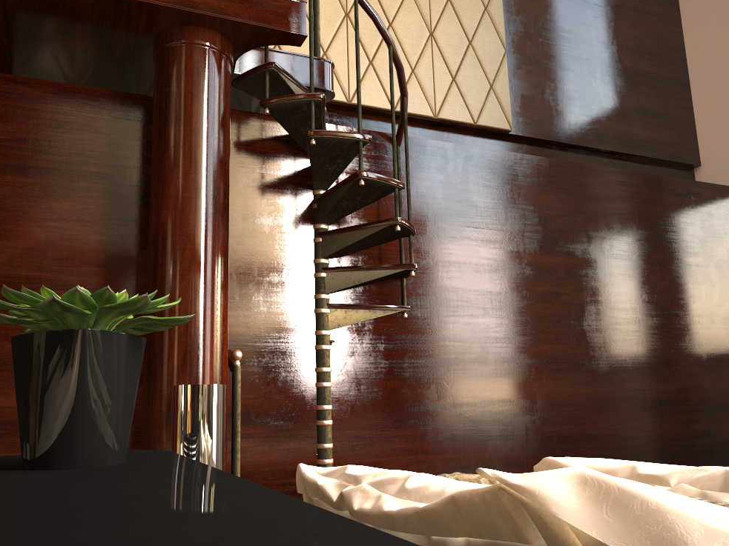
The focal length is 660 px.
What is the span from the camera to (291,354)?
2.93 metres

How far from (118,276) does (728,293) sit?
12.0ft

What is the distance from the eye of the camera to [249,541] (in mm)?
306

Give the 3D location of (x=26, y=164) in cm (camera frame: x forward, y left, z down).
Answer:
(262, 135, -43)

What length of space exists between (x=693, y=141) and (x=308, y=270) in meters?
3.79

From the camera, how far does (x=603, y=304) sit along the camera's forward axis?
3757mm

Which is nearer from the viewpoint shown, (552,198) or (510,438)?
(510,438)

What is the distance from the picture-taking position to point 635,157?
501 centimetres

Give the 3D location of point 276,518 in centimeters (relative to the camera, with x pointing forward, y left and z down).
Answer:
(36, 5, 14)

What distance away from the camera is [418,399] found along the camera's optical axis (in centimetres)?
316

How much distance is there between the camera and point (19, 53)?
2.77 metres

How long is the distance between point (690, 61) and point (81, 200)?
4903mm

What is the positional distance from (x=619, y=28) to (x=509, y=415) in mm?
3429

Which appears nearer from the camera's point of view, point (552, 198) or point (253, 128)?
point (253, 128)

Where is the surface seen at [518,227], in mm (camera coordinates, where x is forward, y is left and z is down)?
(3607, -845, -252)

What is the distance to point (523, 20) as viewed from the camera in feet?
15.5

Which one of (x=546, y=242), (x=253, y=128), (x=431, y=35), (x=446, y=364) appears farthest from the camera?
(x=431, y=35)

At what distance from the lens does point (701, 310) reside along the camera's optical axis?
4.08 meters

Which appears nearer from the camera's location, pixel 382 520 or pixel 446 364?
pixel 382 520

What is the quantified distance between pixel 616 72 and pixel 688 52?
868 mm

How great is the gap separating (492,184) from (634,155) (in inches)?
77.4

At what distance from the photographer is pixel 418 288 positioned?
3271mm

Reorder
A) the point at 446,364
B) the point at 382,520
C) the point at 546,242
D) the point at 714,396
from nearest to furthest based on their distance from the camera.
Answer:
the point at 382,520 < the point at 446,364 < the point at 546,242 < the point at 714,396
